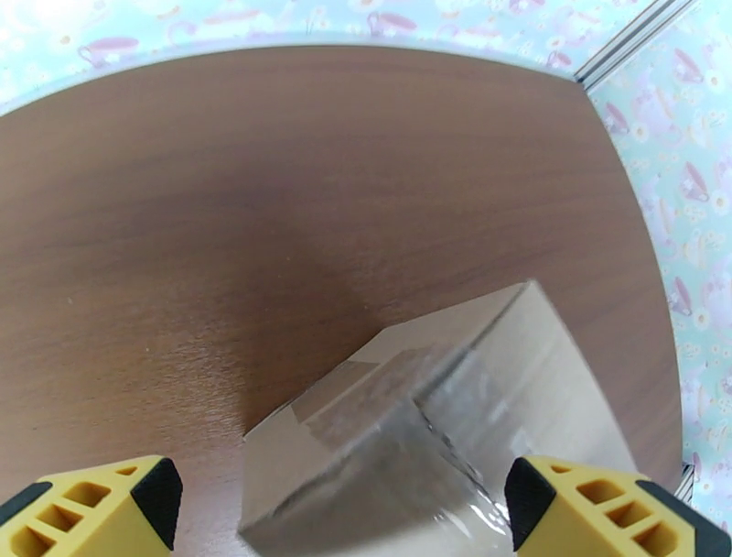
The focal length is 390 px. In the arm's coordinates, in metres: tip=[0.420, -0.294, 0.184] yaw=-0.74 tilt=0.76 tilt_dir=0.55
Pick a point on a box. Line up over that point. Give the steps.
Box: pixel (390, 459)
Spot straight below the gripper: (342, 466)
Error right in the picture ≈ 0.014 m
Error up in the picture ≈ 0.002 m
Picture right, in the arm's axes = (cos(yaw), sin(yaw)) = (cos(-0.74), sin(-0.74)) = (0.738, -0.674)
Picture up, in the arm's axes = (-sin(yaw), cos(yaw)) = (0.674, 0.738)
Move = error right * picture right + error up * picture up = 0.014 * (0.738, -0.674) + 0.002 * (0.674, 0.738) = (0.012, -0.008) m
Goal = tip + move = (0.420, -0.294) + (0.012, -0.008) = (0.432, -0.302) m
Length of the move = sqrt(0.012^2 + (-0.008)^2) = 0.014 m
Already lined up (within 0.02 m)? 0.014 < 0.02, so yes
